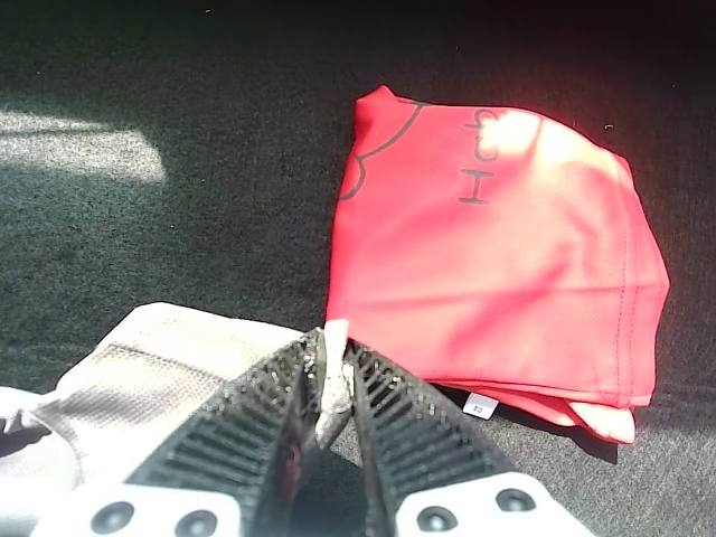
Question: Let me know the depth of the folded red shirt located at (492, 257). Reply in plain English.
Answer: 24.0 centimetres or so.

Question: What is the distance between pixel (619, 103) and the folded red shirt located at (492, 257), measured point to point? Reply in plain English.
Answer: About 14.7 centimetres, straight-line.

Question: What's the depth to pixel (519, 342)? Reply in plain English.
Answer: About 23.3 centimetres from the camera.

Question: How far does the camera sit from pixel (582, 329)? Reply in plain English.
Answer: It's about 23.8 centimetres away.

